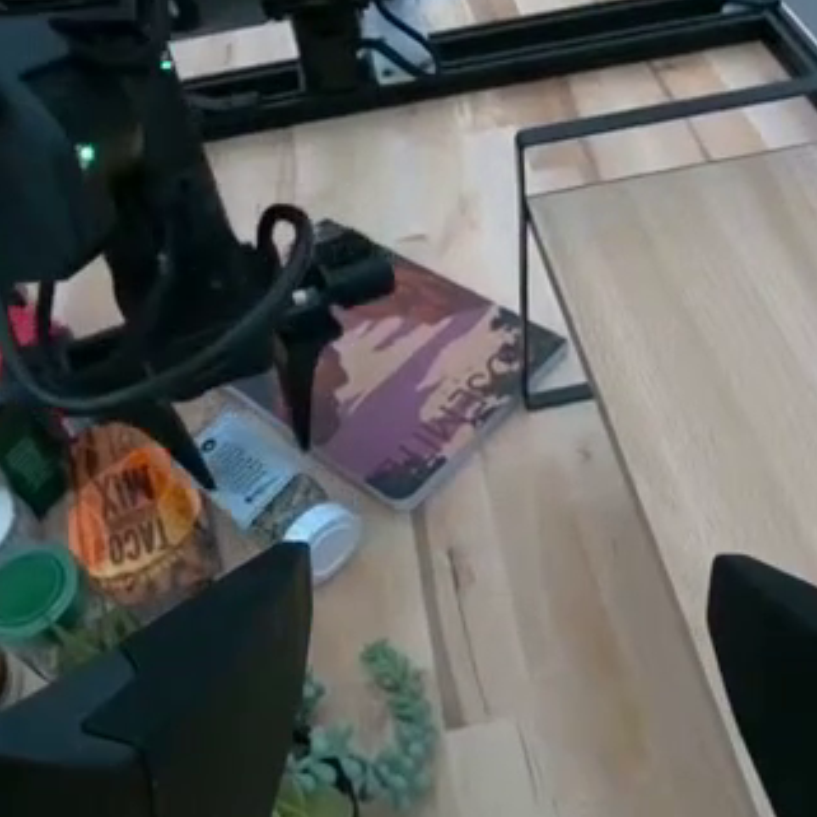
If the robot picked up the maroon book and carried it over to the seasoning jar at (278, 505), would it move up or down in the image?
Answer:
down
Which direction, right or left, gets the seasoning jar over to the maroon book?
Answer:
right
